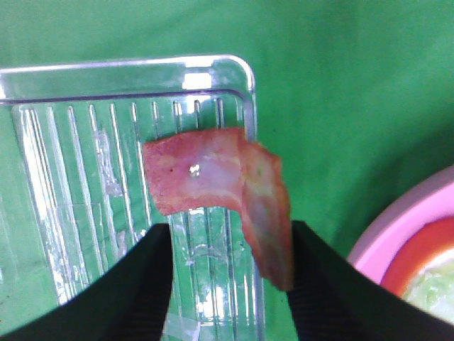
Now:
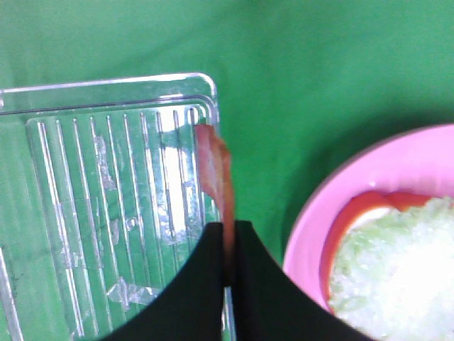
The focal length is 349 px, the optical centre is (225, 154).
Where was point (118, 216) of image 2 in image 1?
[126, 227]
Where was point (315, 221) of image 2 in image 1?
[375, 253]
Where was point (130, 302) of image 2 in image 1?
hidden
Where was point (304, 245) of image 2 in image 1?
hidden
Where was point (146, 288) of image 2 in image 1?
hidden
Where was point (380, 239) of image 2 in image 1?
out of view
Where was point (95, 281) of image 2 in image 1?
hidden
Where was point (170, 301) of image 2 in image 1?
on the gripper
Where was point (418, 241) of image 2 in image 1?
out of view
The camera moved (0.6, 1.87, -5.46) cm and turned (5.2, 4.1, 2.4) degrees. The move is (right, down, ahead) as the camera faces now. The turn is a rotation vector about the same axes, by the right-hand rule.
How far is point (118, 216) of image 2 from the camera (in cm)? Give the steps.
In image 1: (126, 227)
Lens distortion: small
With the camera's turn undone = (126, 227) rotated by (-5.2, -4.1, -2.4) degrees = (100, 268)
Shift in y = 268 - 216 = 52 px
Pixels from centre = 268 - 154 = 114 px
Depth = (focal length × move down - pixels from centre × move ahead) / shift = (349 × 1.87 - 114 × (-5.46)) / 52 = (652.63 - (-622.44)) / 52 = 1275.07 / 52 = 24.5 cm
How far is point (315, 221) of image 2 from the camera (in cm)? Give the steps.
In image 1: (375, 253)
Lens distortion: small
With the camera's turn undone = (375, 253) rotated by (-5.2, -4.1, -2.4) degrees = (355, 279)
Shift in y = 279 - 221 = 58 px
Pixels from centre = 279 - 154 = 125 px
Depth = (focal length × move down - pixels from centre × move ahead) / shift = (349 × 1.87 - 125 × (-5.46)) / 58 = (652.63 - (-682.5)) / 58 = 1335.13 / 58 = 23.0 cm
